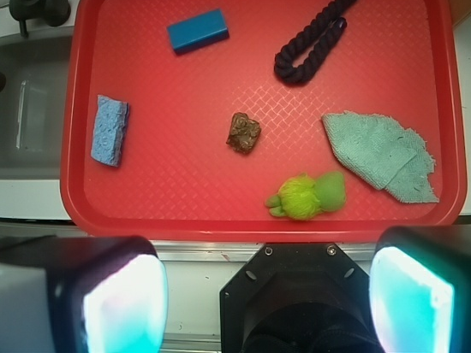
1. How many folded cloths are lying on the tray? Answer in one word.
One
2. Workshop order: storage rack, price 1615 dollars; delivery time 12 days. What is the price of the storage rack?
1615 dollars
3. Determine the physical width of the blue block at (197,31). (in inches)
1.3
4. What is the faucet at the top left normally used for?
It is used to run water into the sink.
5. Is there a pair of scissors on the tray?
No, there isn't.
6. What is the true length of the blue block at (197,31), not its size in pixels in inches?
2.5
